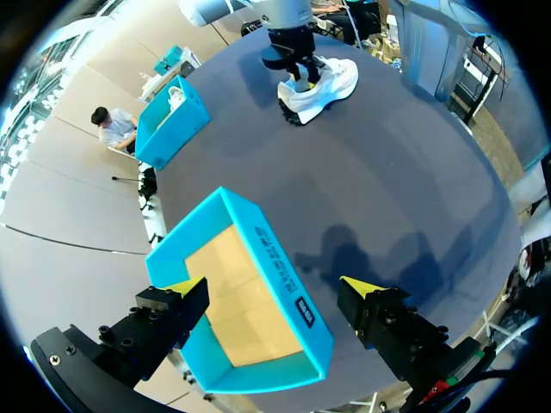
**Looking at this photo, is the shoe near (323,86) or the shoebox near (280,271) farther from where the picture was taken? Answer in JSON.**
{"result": "shoe"}

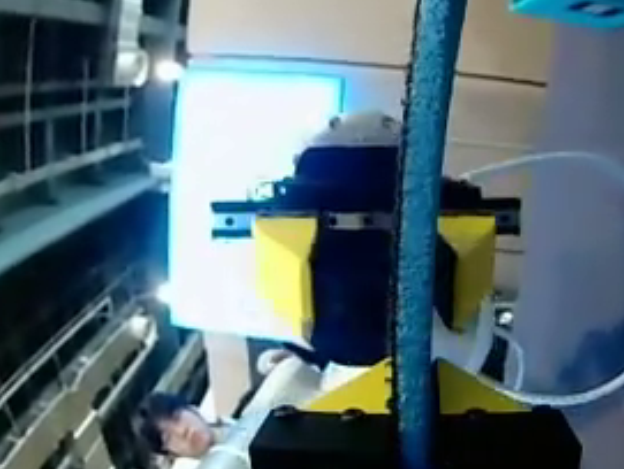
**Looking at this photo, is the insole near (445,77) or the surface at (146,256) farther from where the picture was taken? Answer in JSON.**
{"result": "surface at (146,256)"}

